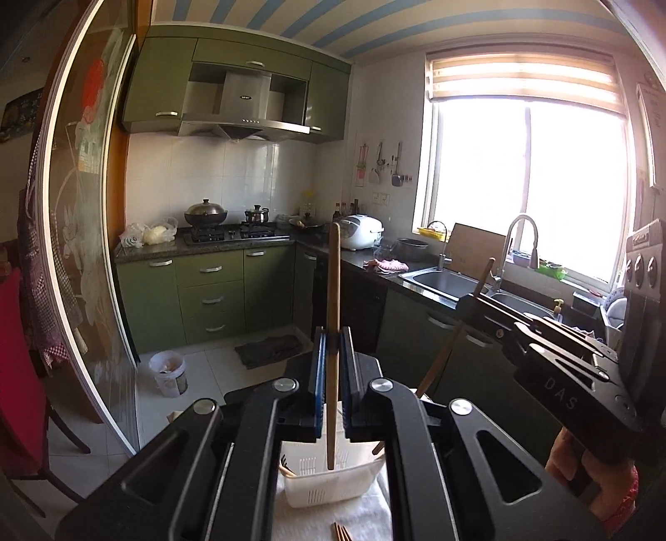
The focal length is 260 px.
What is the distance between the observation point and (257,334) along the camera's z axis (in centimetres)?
193.5

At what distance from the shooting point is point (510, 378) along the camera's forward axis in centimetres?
70.4

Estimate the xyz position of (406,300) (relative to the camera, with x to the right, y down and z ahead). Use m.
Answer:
(0.332, 0.121, 1.097)

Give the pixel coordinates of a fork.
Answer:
[284, 465]

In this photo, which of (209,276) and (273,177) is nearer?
(209,276)

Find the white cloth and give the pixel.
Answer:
[366, 516]

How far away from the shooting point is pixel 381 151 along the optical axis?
177.9 cm

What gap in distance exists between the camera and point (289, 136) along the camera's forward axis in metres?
1.871

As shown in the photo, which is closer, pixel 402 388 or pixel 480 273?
pixel 402 388

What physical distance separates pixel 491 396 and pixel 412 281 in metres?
0.632

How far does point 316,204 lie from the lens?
231.4cm

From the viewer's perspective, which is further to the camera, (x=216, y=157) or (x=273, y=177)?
(x=273, y=177)

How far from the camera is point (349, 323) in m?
1.442

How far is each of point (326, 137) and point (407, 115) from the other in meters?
0.720

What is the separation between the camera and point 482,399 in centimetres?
79.9

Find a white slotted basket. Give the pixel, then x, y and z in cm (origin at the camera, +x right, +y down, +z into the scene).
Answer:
[333, 483], at (0.3, 27.9, 25.5)

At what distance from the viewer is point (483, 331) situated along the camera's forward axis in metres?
0.129

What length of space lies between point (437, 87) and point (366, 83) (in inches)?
26.75

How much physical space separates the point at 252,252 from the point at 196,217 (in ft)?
1.535

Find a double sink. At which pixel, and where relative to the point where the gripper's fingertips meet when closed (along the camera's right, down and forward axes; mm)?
(441,281), offset (573, 10, 1109)

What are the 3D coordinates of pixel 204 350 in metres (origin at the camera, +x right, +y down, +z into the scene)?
(-0.940, 0.579, 1.681)

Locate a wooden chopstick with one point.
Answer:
[333,291]
